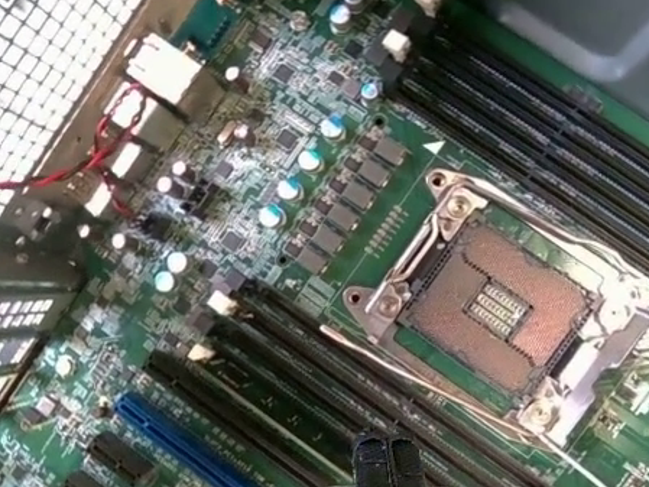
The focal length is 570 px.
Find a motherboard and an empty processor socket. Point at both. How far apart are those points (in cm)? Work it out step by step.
Motherboard: at (315, 187), depth ≈ 22.5 cm
Empty processor socket: at (496, 302), depth ≈ 21.7 cm
Gap in the image plane ≈ 8.3 cm
Depth gap = 22.5 - 21.7 = 0.8 cm
Straight-line distance = sqrt(gap in the image plane^2 + depth gap^2) = sqrt(8.3^2 + 0.8^2) = 8.3 cm
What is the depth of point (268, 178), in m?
0.227
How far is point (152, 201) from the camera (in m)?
0.232
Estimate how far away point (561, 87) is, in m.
0.215
